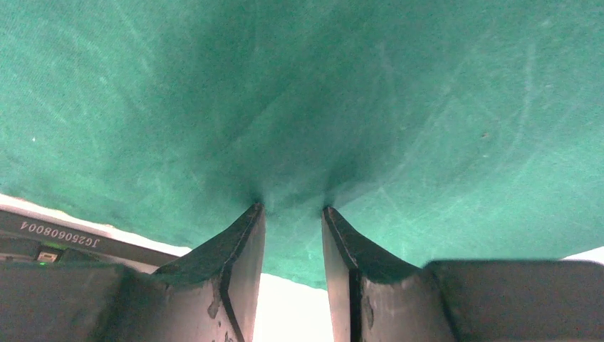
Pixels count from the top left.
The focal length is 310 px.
**Sideways move to line up with the green cloth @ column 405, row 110, please.
A. right by 39 millimetres
B. left by 39 millimetres**
A. right by 39 millimetres

**Give the depth of the green cloth relative to the camera.
A. 47 millimetres
B. 224 millimetres
C. 21 millimetres
D. 102 millimetres**
D. 102 millimetres

